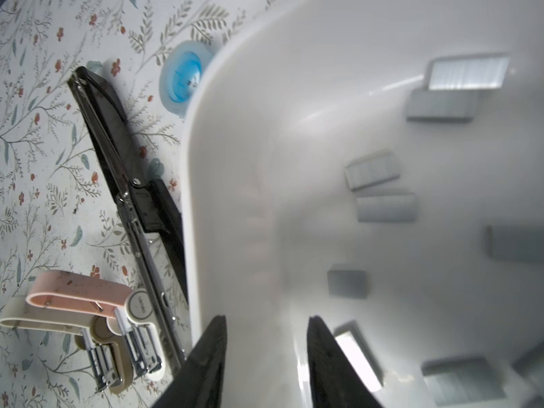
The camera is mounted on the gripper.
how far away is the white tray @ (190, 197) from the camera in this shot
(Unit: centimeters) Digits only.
10.1

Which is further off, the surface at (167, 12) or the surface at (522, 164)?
surface at (167, 12)

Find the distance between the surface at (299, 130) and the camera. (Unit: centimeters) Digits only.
14.4

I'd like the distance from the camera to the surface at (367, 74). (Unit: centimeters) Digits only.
12.1

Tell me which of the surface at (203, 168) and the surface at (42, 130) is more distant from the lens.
surface at (42, 130)

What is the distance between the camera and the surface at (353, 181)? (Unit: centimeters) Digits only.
12.8

